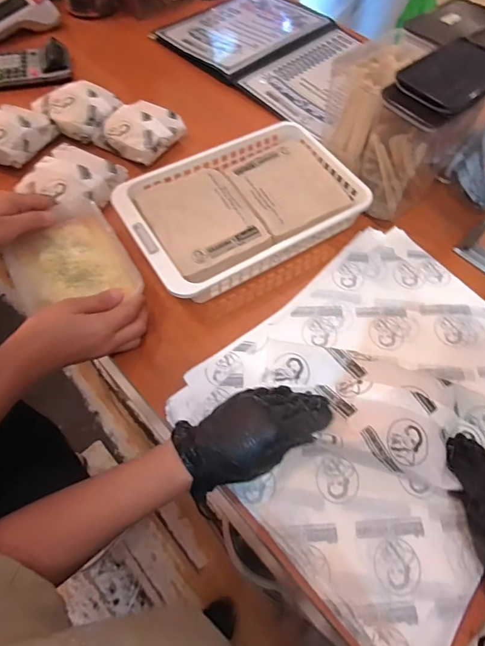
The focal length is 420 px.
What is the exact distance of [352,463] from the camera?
1.369 ft

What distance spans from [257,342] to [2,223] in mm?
309

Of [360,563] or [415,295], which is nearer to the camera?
[360,563]

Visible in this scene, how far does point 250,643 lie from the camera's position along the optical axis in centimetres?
111.4

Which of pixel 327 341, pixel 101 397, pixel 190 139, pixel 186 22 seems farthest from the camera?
pixel 101 397

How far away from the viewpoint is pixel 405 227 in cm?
58.6

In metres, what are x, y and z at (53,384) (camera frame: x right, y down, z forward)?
(-0.603, 0.191, 1.409)

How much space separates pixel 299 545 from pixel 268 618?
915 mm

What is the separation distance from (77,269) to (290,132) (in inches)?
14.24

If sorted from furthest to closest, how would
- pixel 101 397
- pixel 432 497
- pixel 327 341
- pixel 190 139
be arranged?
pixel 101 397 → pixel 190 139 → pixel 327 341 → pixel 432 497

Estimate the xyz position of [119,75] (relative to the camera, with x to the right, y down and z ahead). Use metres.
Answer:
(-0.222, -0.450, 0.736)

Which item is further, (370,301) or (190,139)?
(190,139)

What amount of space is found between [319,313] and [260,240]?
0.117 metres

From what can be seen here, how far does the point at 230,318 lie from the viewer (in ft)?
1.699

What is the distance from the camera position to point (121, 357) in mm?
488

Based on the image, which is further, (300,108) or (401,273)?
(300,108)

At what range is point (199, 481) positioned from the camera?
367 millimetres

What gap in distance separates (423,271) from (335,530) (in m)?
0.324

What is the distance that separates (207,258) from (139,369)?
0.151 metres

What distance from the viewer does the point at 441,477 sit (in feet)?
1.268

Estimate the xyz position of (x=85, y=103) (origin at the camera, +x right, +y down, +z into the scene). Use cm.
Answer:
(-23.9, -33.7, 62.6)

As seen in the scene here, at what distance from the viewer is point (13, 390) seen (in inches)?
15.21

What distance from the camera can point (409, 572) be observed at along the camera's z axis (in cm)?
37.2
